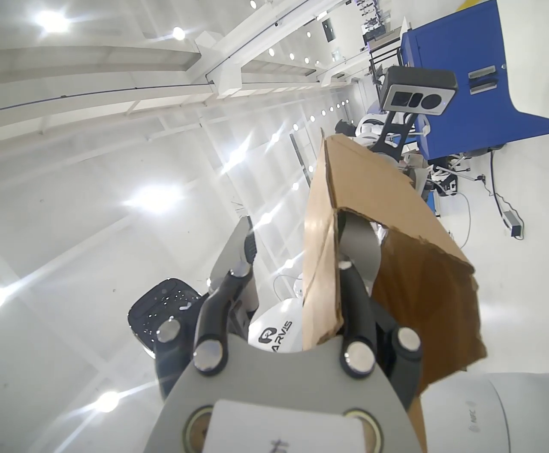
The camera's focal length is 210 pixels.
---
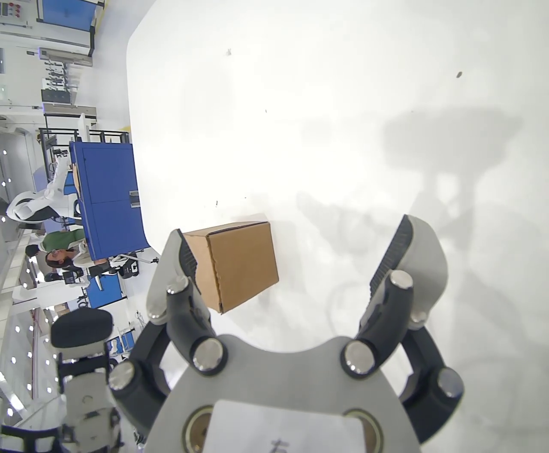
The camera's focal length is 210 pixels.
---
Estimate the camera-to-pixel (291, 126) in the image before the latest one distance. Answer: Around 607 cm.
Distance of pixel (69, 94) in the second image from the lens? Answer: Around 402 cm.
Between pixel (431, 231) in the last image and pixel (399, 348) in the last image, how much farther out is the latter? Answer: Around 9 cm.
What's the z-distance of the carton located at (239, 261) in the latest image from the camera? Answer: Around 22 cm.
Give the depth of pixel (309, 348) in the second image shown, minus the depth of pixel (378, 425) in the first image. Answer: 20 cm.
